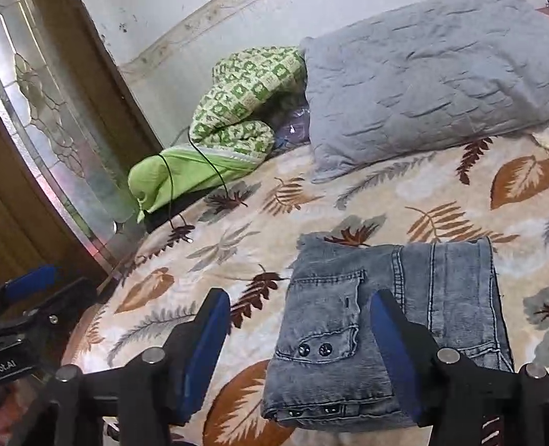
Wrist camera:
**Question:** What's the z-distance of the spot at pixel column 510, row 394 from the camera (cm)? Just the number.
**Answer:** 5.4

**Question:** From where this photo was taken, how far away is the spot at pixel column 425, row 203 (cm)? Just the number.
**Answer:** 47.5

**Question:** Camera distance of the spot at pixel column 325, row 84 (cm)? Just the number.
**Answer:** 68.8

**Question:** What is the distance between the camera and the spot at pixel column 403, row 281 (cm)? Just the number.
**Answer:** 31.7

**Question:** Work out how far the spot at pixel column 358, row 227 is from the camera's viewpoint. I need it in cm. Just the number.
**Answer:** 50.8

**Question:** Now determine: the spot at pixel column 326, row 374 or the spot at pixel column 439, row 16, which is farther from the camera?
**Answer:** spot at pixel column 439, row 16

